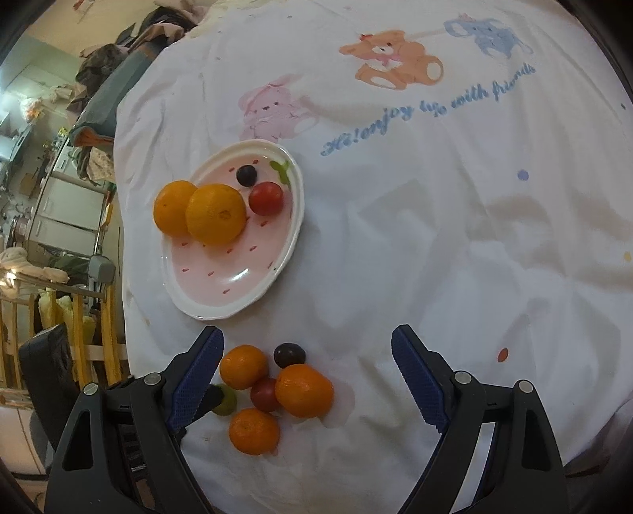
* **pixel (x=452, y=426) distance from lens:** 1.9 inches
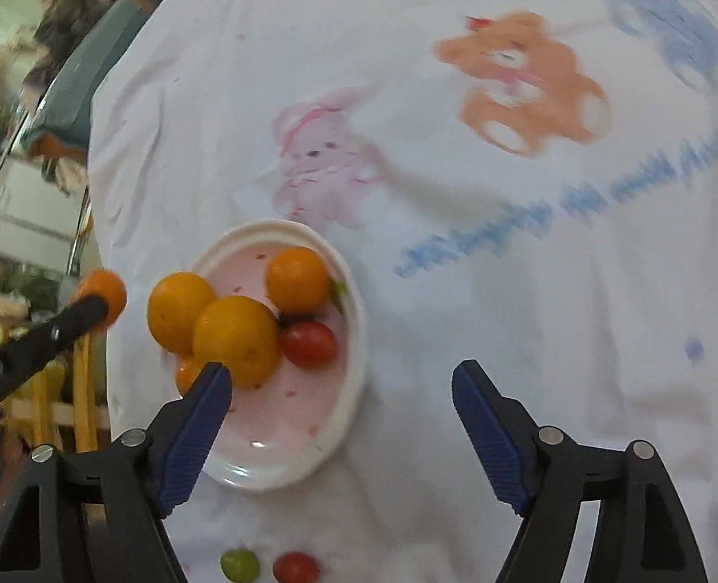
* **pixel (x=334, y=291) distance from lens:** 8.8 inches
